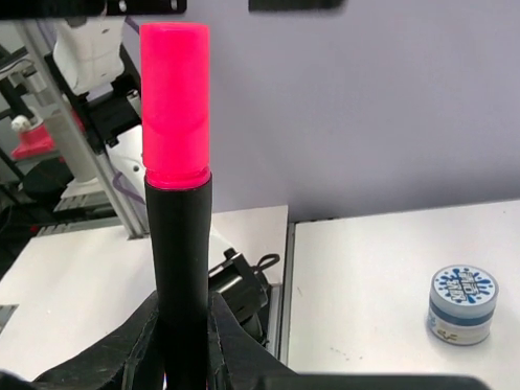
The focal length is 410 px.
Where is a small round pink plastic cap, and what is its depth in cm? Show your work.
Location: (174, 47)
Endpoints: (174, 23), (175, 189)
Span in the image = √((175 - 174)² + (189 - 23)²) = 166 px
Actual span ≈ 3.4 cm
Depth = focal length · actual span / span in the image = 410 · 3.4 / 166 = 8.4 cm
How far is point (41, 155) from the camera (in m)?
1.338
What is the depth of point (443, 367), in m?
0.459
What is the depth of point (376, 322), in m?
0.529
